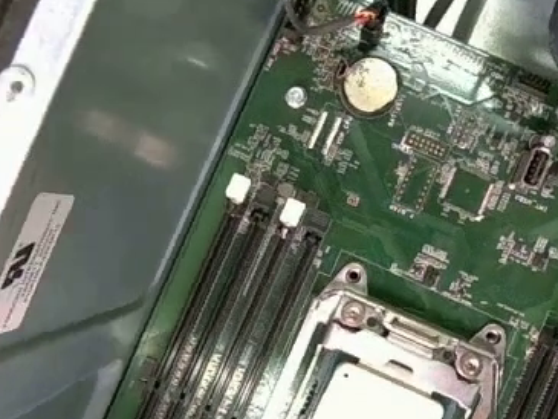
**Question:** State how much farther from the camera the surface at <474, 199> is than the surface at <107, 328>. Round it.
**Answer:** Approx. 0.03 m.

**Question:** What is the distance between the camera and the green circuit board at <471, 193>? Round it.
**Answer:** Approx. 0.22 m.

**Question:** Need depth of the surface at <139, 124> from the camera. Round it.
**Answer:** Approx. 0.15 m.

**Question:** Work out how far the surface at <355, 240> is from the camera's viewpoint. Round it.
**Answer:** Approx. 0.22 m.

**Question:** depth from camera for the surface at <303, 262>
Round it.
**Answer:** Approx. 0.22 m.

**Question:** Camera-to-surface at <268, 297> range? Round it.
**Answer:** Approx. 0.22 m.

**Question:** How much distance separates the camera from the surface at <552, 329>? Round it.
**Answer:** Approx. 0.21 m.

